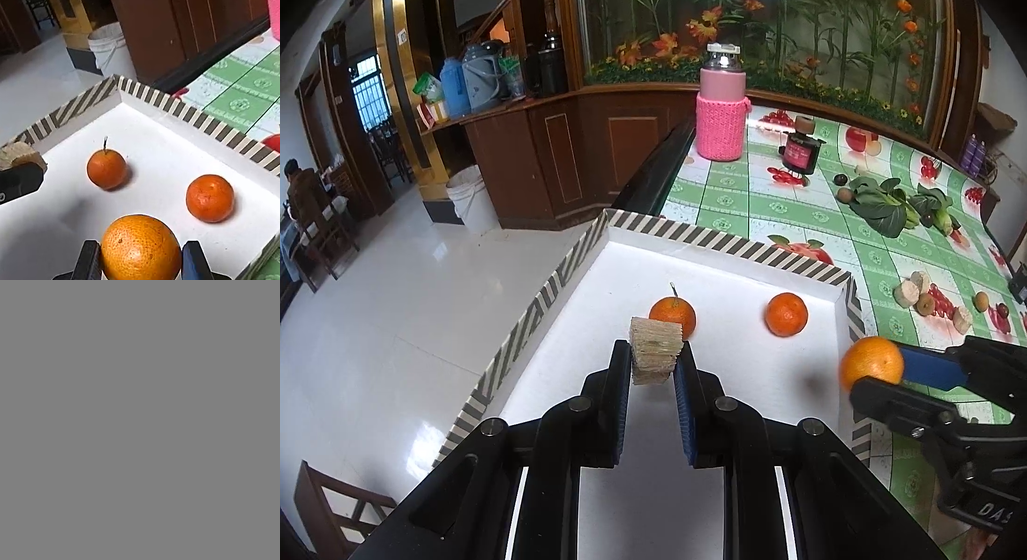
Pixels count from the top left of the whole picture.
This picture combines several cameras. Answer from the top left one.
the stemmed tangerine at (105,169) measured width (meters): 0.031
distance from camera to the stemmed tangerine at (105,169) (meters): 0.231
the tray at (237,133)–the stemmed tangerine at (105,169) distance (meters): 0.101
